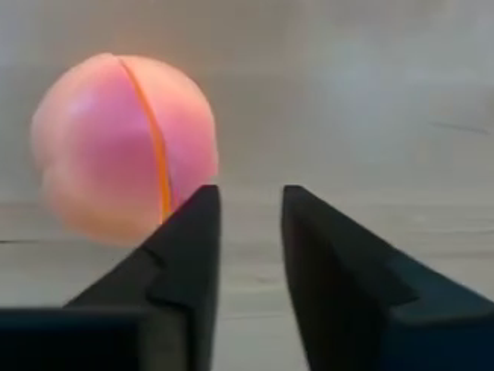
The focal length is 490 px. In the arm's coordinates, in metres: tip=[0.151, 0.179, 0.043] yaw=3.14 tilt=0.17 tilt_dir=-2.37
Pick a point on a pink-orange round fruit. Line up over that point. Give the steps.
Pink-orange round fruit: at (125, 141)
Where the gripper would land: (221, 136)
Gap right in the image ≈ -0.031 m
Gap up in the image ≈ 0.012 m
Image right, in the arm's axes = (cos(yaw), sin(yaw)) = (cos(3.14), sin(3.14)) = (-1.000, 0.002)
Image up, in the arm's axes = (-sin(yaw), cos(yaw)) = (-0.002, -1.000)
Move = gap right × image right + gap up × image up = -0.031 × (-1.000, 0.002) + 0.012 × (-0.002, -1.000) = (0.031, -0.012) m
Goal = tip + move = (0.151, 0.179) + (0.031, -0.012) = (0.182, 0.167) m
Length of the move = √(0.031² + (-0.012)²) = 0.033 m
Lined up before moving (within 0.02 m)? 0.033 ≥ 0.02, so no
